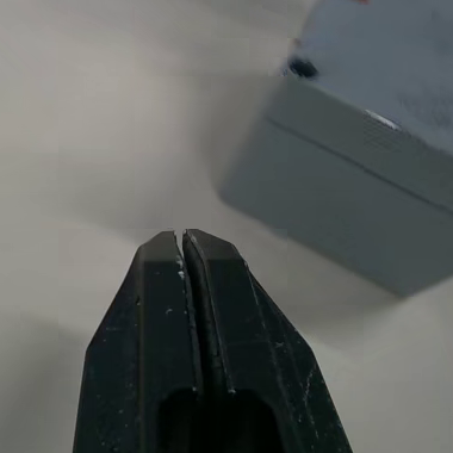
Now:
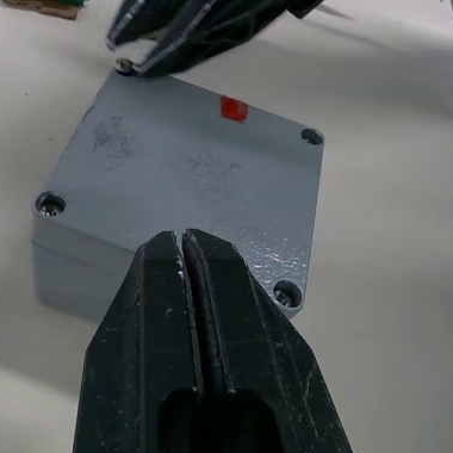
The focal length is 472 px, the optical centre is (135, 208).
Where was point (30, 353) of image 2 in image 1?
hidden
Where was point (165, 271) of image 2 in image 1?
on the gripper
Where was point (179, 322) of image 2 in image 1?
on the gripper
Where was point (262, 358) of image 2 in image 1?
on the gripper
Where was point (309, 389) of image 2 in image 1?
on the gripper
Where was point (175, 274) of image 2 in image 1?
on the gripper
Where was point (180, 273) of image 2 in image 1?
on the gripper
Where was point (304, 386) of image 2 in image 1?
on the gripper
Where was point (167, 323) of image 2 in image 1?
on the gripper
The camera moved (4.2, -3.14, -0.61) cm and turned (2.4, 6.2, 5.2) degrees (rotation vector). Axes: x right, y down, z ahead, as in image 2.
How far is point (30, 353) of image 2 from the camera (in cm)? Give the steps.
In image 1: hidden, so can't triangulate
Estimated depth ≈ 14.9 cm
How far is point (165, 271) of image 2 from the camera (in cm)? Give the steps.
In image 1: it moves with the camera, so can't triangulate
Estimated depth ≈ 7.5 cm
